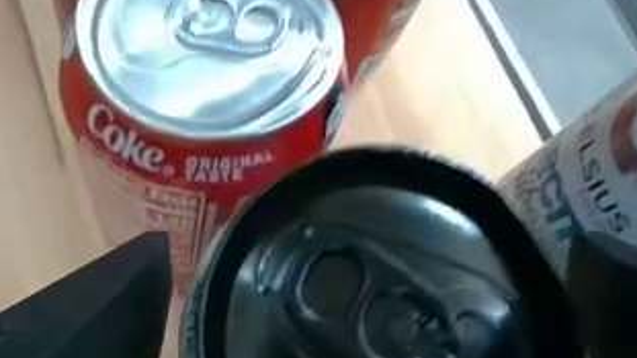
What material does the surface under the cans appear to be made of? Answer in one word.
Wood
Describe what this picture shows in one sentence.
A close-up view from above of several drink cans on a light wooden surface, including a red Coke can, a black-topped can and a white Celsius can, with dark gripper fingers at the lower edges.
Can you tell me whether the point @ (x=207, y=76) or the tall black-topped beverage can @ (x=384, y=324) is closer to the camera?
Pretty sure it's the tall black-topped beverage can.
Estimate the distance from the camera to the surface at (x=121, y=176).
14.4 centimetres, roughly.
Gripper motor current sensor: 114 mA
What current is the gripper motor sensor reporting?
114 mA
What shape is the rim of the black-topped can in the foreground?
Round, like a circle
